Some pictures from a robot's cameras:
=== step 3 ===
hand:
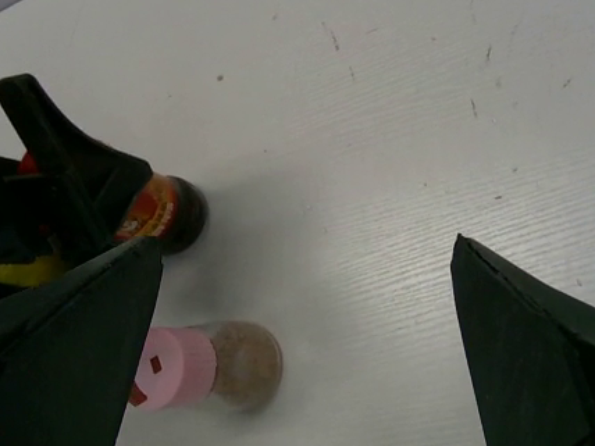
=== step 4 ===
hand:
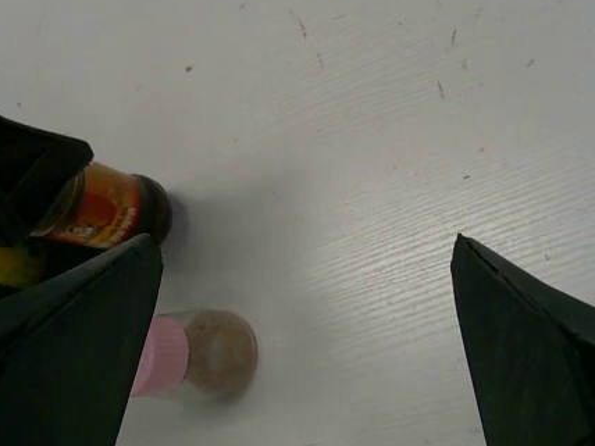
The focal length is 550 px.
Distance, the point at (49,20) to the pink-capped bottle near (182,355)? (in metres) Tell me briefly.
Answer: Straight line: 0.432 m.
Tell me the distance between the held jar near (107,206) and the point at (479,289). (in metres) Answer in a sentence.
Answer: My estimate is 0.314 m.
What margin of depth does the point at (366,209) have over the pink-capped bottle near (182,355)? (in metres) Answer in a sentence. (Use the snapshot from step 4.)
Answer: It's 0.057 m deeper.
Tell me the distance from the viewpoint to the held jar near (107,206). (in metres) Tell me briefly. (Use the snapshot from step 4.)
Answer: Roughly 0.383 m from the viewpoint.
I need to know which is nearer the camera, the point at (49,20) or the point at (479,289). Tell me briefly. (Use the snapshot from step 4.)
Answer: Should be the point at (479,289).
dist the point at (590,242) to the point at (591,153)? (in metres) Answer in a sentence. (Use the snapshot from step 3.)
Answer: My estimate is 0.059 m.
